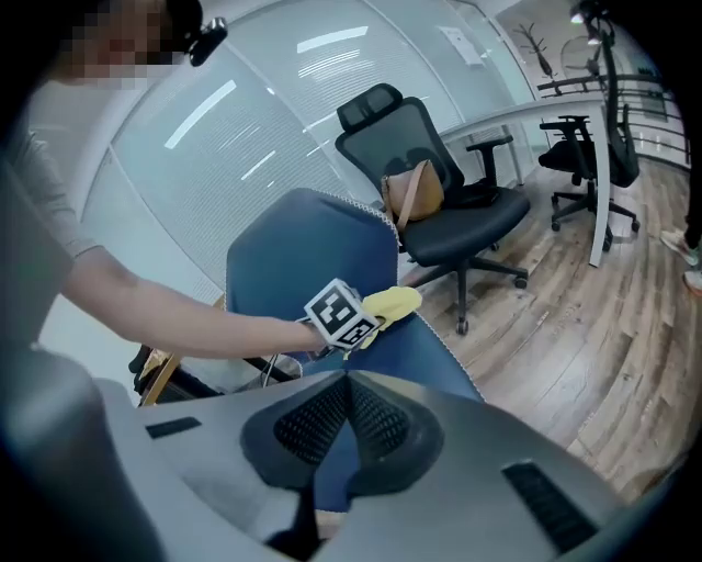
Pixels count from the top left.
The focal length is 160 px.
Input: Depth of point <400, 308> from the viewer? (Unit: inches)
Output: 13.4 in from the camera.
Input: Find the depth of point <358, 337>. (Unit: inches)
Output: It's about 9.2 in away.
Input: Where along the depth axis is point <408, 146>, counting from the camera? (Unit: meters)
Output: 0.633 m from the camera.
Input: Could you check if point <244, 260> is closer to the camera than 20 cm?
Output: nope
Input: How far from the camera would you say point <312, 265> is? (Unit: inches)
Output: Around 13.4 in.
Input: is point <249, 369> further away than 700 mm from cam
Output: yep
